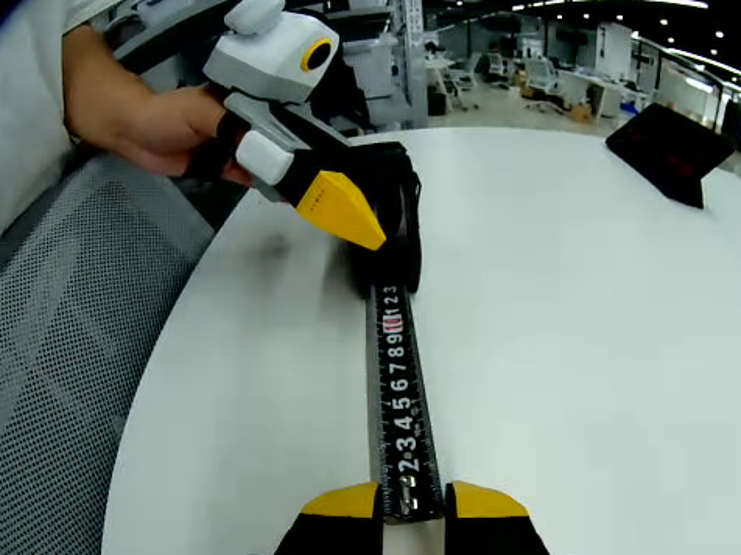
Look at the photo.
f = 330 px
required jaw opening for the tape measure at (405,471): 2.3 centimeters
